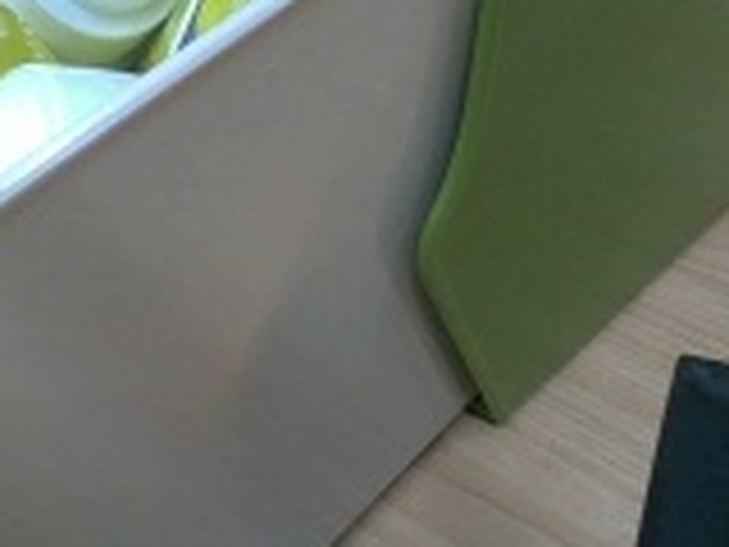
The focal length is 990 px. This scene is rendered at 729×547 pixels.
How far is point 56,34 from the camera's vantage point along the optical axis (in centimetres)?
17.4

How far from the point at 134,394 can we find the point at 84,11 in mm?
104

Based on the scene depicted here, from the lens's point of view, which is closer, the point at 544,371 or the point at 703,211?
the point at 544,371

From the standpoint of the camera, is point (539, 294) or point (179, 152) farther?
point (539, 294)

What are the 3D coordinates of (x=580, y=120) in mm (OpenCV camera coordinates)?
(31, -23, 163)

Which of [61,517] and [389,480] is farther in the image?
[389,480]

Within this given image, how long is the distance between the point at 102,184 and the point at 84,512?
0.04 meters

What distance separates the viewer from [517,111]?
145 mm

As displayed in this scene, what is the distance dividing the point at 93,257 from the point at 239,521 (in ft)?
0.23

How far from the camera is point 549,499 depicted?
0.634 feet

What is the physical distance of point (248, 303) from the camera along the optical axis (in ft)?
0.35

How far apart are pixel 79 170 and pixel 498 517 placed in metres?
0.13

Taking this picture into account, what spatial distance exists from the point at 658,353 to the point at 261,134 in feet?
0.48

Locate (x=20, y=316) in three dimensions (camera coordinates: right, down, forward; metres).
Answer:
(-0.029, 0.003, 0.080)

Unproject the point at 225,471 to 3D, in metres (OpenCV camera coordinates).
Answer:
(-0.018, 0.026, 0.128)

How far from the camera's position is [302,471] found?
0.16m

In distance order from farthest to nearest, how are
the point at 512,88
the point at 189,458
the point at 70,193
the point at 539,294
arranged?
1. the point at 539,294
2. the point at 512,88
3. the point at 189,458
4. the point at 70,193

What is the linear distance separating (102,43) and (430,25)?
78 millimetres

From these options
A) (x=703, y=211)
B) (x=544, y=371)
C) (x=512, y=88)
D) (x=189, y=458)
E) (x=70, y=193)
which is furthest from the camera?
(x=703, y=211)

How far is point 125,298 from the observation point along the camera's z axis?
89mm

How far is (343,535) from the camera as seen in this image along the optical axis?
18.6 centimetres

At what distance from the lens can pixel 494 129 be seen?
143 millimetres

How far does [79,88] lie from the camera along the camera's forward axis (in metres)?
0.15
